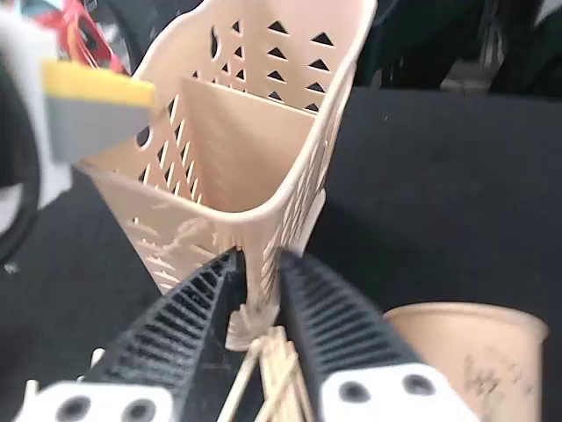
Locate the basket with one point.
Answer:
(255, 132)

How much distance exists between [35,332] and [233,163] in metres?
0.19

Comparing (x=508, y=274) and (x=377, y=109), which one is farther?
(x=377, y=109)

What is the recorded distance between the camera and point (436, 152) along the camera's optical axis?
11.96 inches

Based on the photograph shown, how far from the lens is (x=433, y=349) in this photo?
183mm

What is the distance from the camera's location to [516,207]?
0.26 m

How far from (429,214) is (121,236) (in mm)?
234

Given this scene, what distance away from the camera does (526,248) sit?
245mm

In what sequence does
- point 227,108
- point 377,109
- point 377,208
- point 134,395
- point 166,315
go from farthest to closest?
1. point 377,109
2. point 377,208
3. point 227,108
4. point 166,315
5. point 134,395

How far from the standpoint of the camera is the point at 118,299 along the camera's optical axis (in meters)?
0.28

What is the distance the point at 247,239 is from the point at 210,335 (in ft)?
0.13

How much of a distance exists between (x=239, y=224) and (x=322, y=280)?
3.0cm

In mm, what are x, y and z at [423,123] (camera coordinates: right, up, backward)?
(121, 67, -326)

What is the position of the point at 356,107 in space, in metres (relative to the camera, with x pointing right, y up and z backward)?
(0.072, 0.087, -0.354)

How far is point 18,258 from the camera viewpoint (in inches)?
12.87

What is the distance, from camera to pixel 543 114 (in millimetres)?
305

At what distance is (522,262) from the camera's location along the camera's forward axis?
0.789ft

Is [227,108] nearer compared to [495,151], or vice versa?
[227,108]
